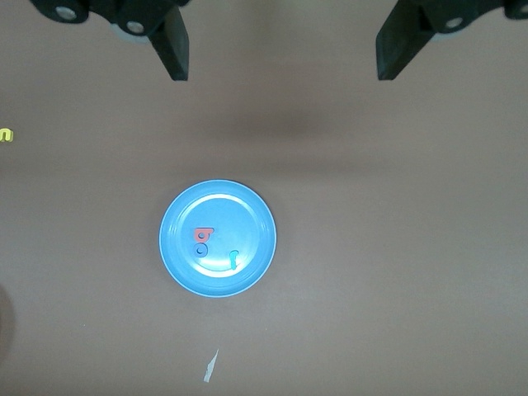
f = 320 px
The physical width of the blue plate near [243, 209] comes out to 20cm.
